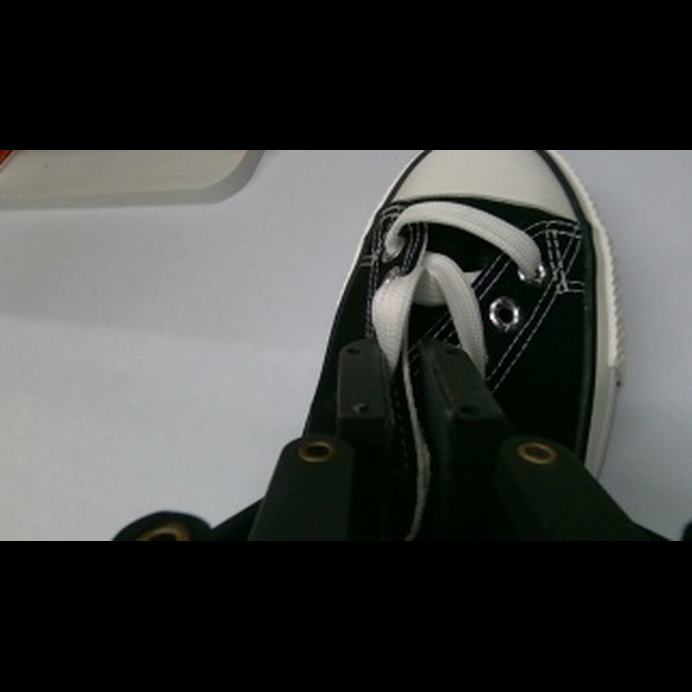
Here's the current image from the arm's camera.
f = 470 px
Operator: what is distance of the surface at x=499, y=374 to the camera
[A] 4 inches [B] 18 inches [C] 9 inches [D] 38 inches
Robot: A
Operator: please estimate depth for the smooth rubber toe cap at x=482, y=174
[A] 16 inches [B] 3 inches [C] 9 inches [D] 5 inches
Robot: D
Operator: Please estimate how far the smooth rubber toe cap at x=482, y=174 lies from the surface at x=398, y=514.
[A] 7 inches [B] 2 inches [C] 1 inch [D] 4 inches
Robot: D
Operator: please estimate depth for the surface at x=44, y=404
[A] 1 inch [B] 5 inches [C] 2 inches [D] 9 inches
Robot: D
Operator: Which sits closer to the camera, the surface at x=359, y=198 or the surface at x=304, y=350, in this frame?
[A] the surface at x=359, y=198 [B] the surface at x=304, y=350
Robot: B
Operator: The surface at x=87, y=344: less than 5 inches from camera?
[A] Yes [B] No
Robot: B
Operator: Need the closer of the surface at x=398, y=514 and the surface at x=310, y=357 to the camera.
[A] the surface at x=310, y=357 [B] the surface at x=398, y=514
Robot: B
